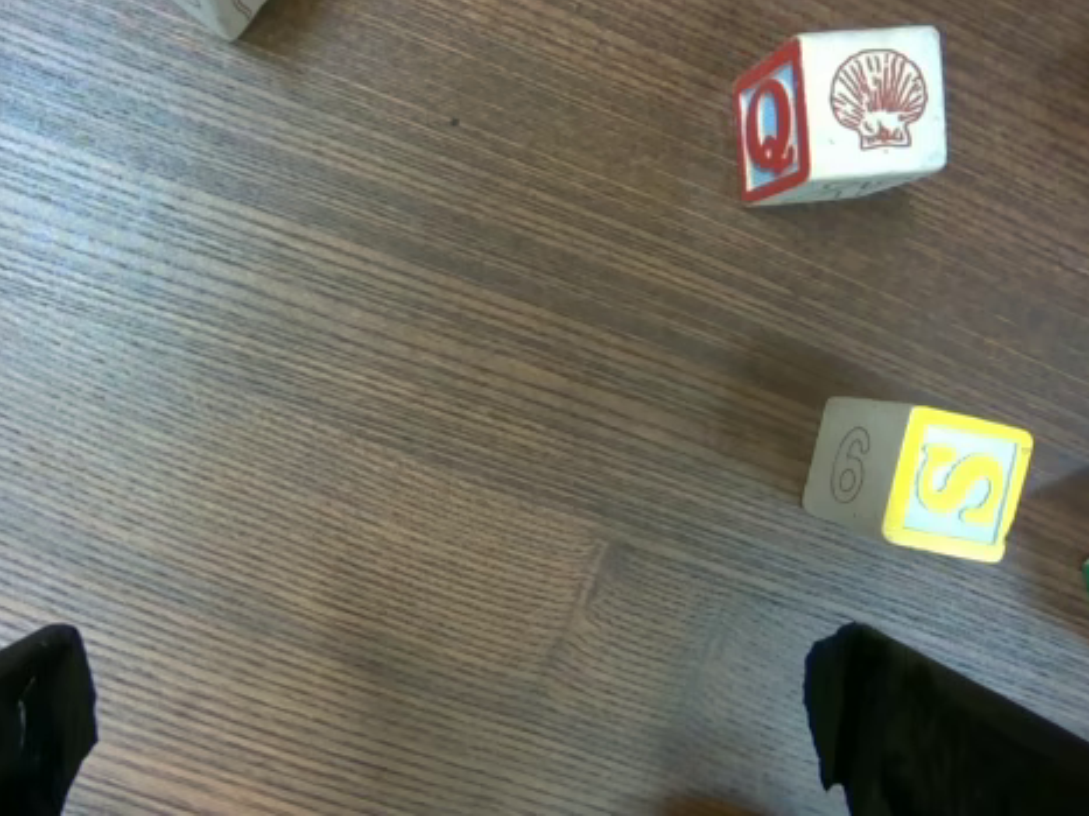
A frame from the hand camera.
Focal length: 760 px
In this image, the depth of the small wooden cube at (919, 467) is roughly 15.7 centimeters.
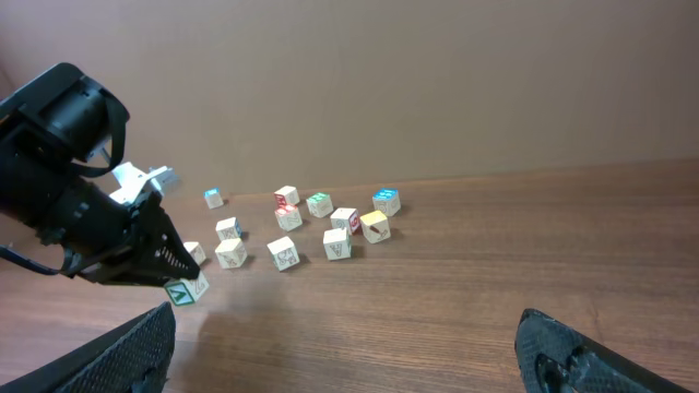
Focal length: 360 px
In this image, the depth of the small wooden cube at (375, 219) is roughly 47.1 centimeters.
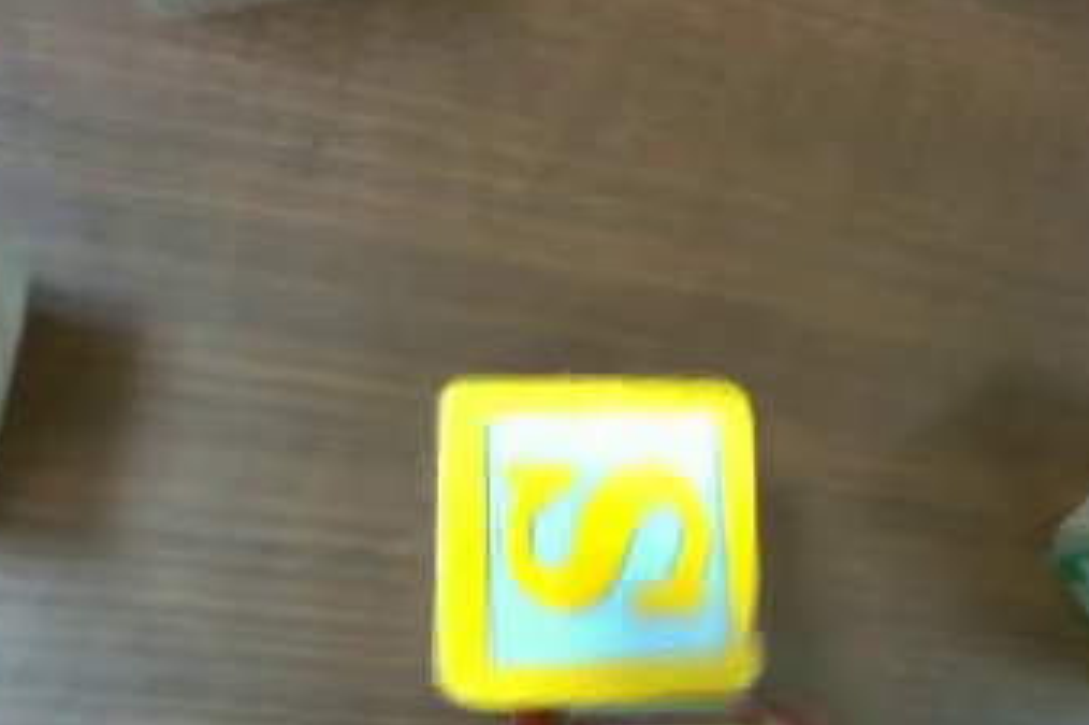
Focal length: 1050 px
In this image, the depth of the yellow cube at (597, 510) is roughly 10.1 centimeters.
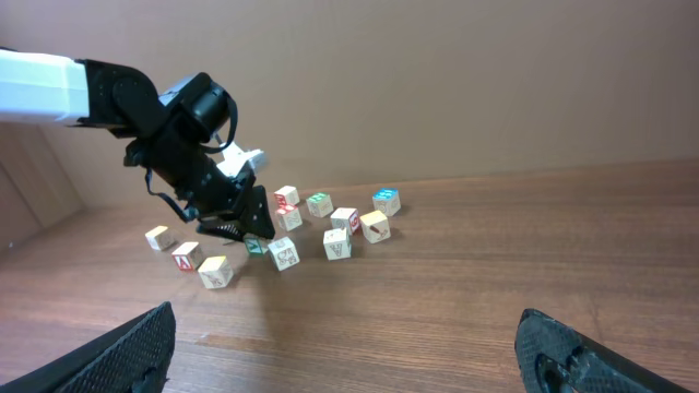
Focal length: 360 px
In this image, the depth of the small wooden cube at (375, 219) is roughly 47.1 centimeters.
